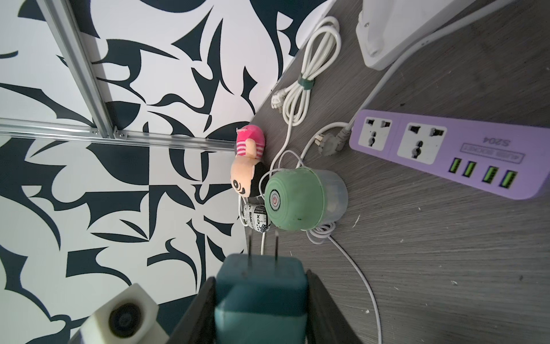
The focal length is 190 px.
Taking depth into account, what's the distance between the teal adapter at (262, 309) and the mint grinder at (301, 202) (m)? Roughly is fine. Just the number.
0.18

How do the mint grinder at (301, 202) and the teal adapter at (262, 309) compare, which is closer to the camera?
teal adapter

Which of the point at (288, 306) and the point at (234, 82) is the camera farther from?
point at (234, 82)

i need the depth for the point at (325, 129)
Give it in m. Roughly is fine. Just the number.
0.34

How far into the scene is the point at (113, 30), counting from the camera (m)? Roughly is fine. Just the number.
0.35

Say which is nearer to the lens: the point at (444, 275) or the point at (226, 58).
point at (444, 275)

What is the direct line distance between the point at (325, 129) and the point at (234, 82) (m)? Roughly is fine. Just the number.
0.29

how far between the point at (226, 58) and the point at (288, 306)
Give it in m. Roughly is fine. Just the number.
0.48

